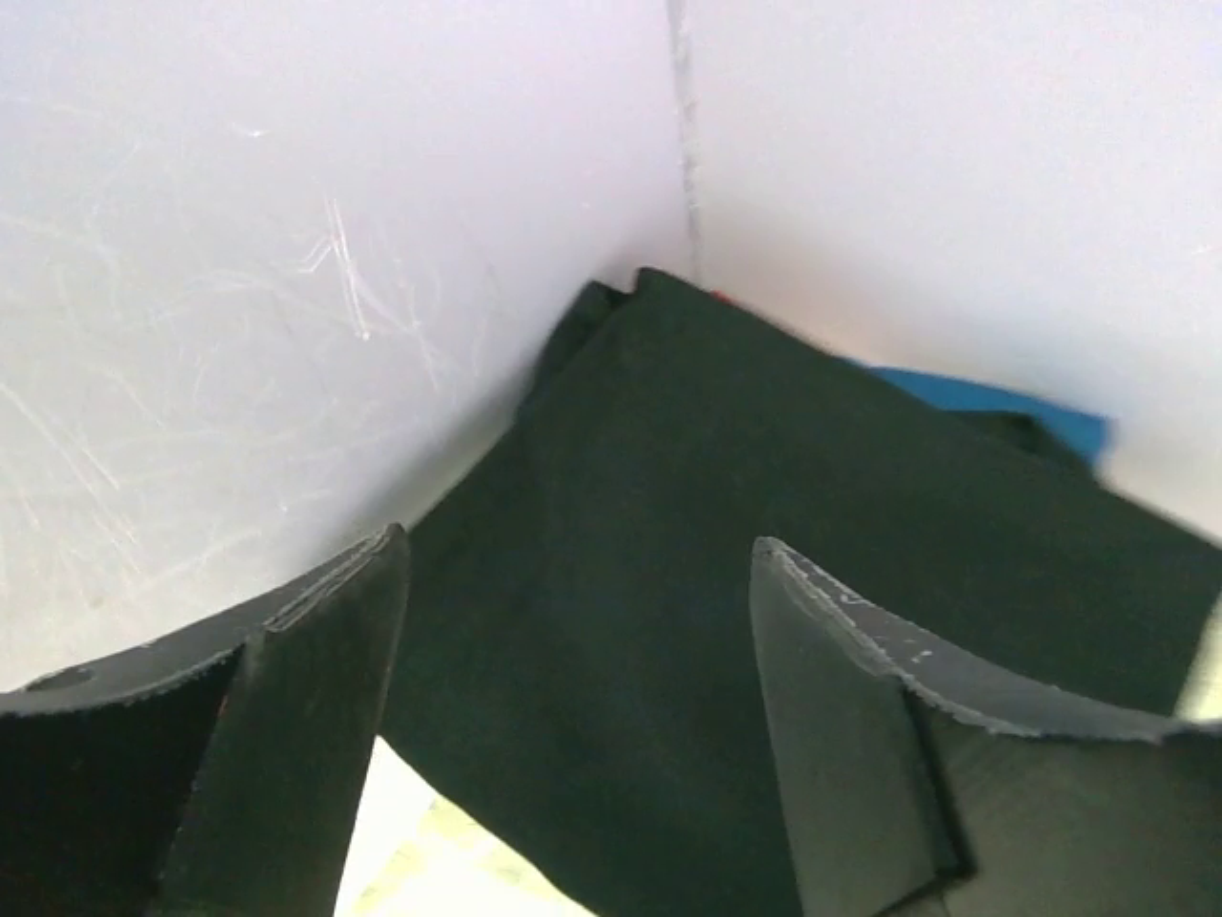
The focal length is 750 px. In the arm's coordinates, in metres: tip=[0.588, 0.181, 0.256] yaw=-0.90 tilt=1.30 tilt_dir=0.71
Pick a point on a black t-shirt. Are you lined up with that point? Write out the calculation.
Black t-shirt: pixel (726, 554)
Going straight down, the gripper lands at: (644, 659)
Gap right in the picture ≈ 0.031 m
Gap up in the picture ≈ 0.039 m
Picture right, in the arm's axes = (cos(yaw), sin(yaw)) = (cos(-0.90), sin(-0.90)) = (0.622, -0.783)
Picture up, in the arm's axes = (-sin(yaw), cos(yaw)) = (0.783, 0.622)
Move = gap right × picture right + gap up × picture up = 0.031 × (0.622, -0.783) + 0.039 × (0.783, 0.622) = (0.050, 0.000) m
Goal = tip + move = (0.588, 0.181) + (0.050, 0.000) = (0.638, 0.181) m
Length of the move = √(0.050² + 0.000²) = 0.050 m
Lined up (within 0.02 m)? 0.050 ≥ 0.02, so no
